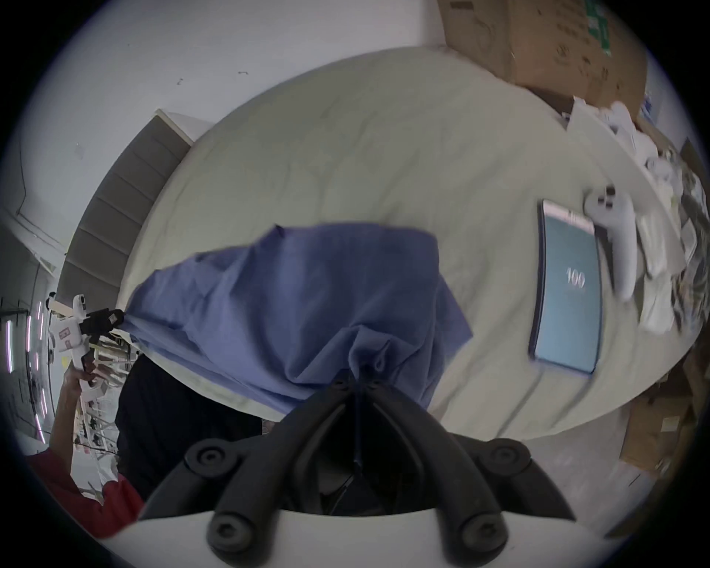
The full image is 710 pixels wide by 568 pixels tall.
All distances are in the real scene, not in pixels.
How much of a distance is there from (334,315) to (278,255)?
9.8 centimetres

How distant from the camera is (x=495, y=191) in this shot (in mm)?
169

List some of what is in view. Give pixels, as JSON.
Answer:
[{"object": "tablet", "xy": [567, 292]}, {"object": "white controller", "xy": [614, 231]}]

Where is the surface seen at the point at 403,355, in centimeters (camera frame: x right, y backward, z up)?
(3.0, -12.2, -4.4)

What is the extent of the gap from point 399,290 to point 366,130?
253mm

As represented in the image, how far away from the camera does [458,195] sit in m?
0.18

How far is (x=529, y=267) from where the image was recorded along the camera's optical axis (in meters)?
0.14

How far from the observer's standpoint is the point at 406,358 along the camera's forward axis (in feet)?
0.40

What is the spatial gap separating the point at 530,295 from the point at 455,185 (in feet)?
0.42

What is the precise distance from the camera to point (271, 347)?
0.586 ft

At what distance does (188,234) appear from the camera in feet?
1.08

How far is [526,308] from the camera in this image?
13.0 cm

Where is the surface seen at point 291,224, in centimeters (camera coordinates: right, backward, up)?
(-7.3, -22.9, 6.9)

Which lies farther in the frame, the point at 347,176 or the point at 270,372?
the point at 347,176

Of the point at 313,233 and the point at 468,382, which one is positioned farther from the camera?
the point at 313,233

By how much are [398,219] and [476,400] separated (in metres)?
0.17

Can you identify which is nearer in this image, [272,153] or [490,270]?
[490,270]

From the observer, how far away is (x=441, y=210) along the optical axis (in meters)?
0.18
